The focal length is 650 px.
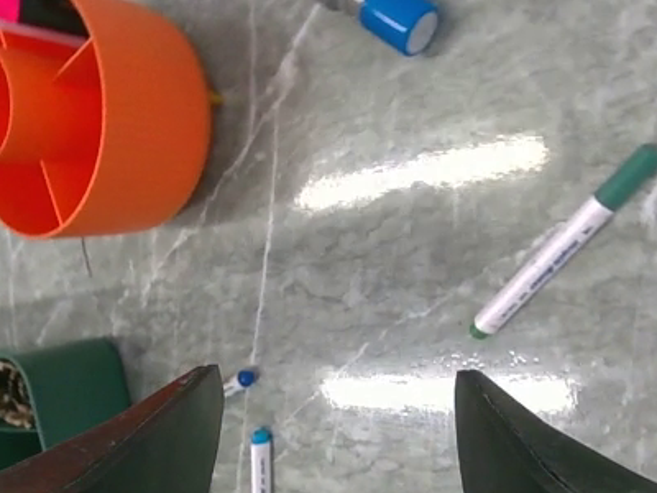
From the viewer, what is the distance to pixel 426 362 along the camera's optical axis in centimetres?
36.0

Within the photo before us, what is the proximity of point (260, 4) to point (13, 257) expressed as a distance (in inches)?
13.60

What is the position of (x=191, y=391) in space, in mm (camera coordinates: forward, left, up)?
(124, 27, -28)

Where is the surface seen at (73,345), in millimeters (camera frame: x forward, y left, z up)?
(498, 196, -77)

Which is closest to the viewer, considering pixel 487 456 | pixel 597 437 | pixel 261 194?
pixel 487 456

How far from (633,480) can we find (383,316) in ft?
0.965

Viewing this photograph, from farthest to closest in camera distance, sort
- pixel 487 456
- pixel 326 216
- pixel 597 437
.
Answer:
pixel 326 216
pixel 597 437
pixel 487 456

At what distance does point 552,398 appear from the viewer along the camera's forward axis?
0.320 m

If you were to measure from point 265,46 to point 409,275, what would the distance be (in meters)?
0.164

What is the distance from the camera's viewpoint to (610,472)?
0.082m

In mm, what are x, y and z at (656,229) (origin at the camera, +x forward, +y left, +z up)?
(285, -148, 8)

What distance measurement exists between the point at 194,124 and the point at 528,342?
23.0 centimetres

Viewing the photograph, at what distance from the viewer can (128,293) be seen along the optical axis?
0.504 meters

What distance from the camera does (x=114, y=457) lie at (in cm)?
9.1

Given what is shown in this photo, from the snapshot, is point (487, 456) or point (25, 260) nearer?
point (487, 456)

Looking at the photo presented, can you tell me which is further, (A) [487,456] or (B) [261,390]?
(B) [261,390]

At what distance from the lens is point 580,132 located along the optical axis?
0.300 metres

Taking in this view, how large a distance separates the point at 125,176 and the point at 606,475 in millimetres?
328

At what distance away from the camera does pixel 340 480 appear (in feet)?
1.332

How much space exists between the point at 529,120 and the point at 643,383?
137 millimetres

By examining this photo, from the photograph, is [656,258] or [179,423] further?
[656,258]

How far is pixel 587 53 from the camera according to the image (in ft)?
0.967

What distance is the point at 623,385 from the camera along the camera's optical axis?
0.300 metres
